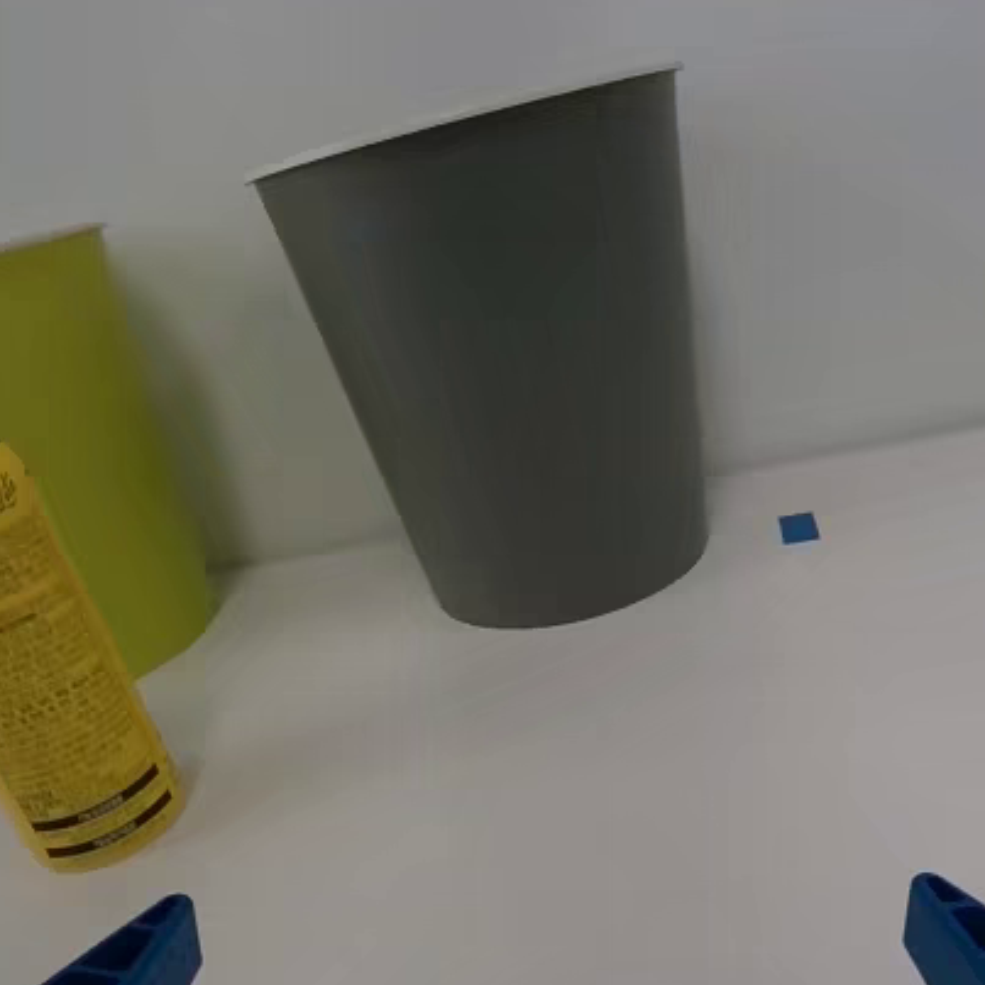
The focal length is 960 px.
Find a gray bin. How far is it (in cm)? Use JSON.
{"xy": [514, 336], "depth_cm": 41.2}
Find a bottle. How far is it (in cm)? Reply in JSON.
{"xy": [54, 717], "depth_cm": 35.0}
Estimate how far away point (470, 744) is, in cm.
40.3
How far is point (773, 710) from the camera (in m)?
0.376
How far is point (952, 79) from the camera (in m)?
0.508
